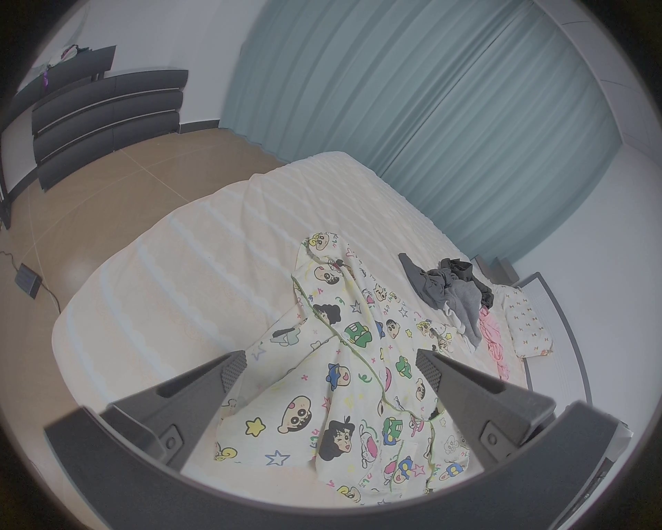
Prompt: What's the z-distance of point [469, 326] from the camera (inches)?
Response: Maybe 18.5 inches.

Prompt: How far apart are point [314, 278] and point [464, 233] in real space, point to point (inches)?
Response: About 66.9 inches apart.

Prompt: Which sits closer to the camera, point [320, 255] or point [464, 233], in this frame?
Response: Point [320, 255] is the nearer one.

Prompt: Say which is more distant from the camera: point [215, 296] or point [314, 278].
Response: That's point [314, 278].

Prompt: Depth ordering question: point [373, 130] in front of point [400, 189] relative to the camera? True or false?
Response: true

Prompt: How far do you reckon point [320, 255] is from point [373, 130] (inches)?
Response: I get 51.3 inches.

